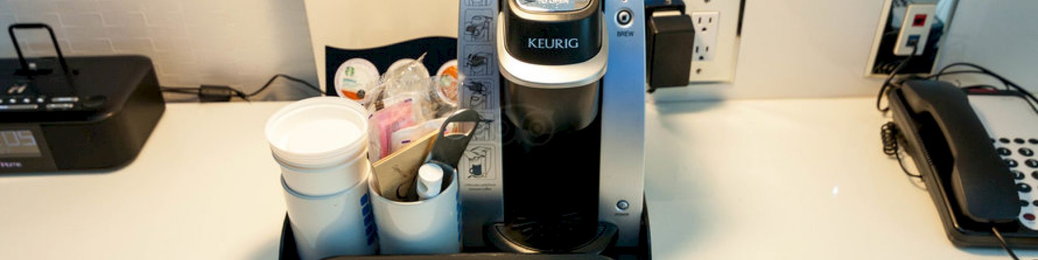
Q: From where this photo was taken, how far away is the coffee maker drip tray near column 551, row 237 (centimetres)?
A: About 102 centimetres.
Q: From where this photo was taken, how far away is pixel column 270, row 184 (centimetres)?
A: About 120 centimetres.
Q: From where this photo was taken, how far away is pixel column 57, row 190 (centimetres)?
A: About 120 centimetres.
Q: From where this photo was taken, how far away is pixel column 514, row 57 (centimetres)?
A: About 90 centimetres.
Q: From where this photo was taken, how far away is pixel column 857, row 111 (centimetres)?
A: About 133 centimetres.
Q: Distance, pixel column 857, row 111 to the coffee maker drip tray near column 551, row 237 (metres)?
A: About 0.50 metres.
